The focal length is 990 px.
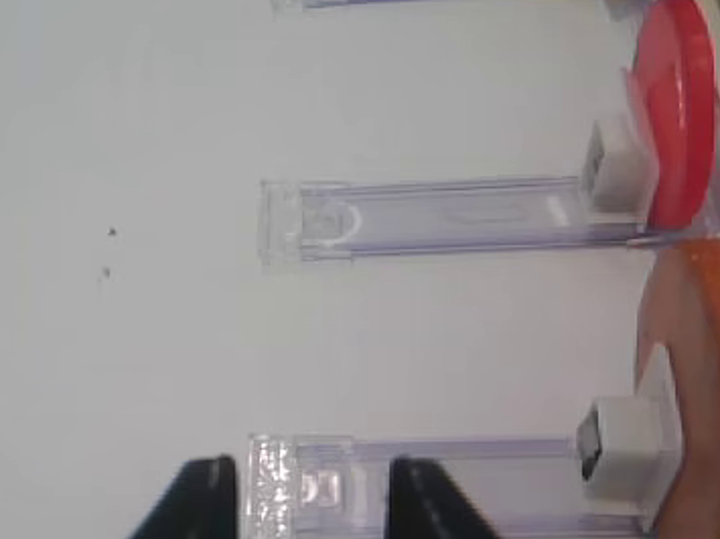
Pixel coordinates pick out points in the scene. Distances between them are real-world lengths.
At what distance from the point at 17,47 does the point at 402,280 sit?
203 mm

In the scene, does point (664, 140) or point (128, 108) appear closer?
point (664, 140)

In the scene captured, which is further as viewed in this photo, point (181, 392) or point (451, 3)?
point (451, 3)

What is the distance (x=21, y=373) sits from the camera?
330 millimetres

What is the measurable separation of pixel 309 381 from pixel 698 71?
0.149 m

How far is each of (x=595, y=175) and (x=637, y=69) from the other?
38 mm

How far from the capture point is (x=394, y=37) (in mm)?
401

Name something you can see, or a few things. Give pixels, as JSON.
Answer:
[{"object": "clear rack", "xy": [471, 481]}]

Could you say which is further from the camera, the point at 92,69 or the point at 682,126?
the point at 92,69

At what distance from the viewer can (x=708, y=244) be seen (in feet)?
0.822

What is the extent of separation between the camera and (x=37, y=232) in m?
0.361

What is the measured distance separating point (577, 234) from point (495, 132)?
0.054 metres

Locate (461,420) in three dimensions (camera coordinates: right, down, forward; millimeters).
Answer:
(31, 47, 308)

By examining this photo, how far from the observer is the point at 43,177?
37.6 centimetres

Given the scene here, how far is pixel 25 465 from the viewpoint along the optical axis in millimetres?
312

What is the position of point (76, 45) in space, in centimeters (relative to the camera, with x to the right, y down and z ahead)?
(-11.9, -9.4, 41.3)

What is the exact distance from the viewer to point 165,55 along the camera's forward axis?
0.406 meters

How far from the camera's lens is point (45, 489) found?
1.010ft
